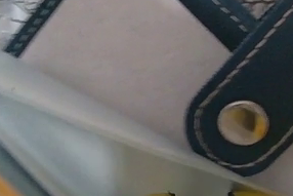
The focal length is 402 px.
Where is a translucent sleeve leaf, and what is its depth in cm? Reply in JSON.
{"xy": [73, 104], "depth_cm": 9.8}
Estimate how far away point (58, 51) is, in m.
0.103
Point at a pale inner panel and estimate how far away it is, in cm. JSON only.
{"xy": [125, 43], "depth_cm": 9.9}
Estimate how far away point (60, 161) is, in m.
0.105
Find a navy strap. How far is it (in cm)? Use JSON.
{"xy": [277, 84], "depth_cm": 8.2}
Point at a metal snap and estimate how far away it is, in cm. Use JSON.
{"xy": [242, 120], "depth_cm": 8.4}
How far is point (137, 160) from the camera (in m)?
0.102
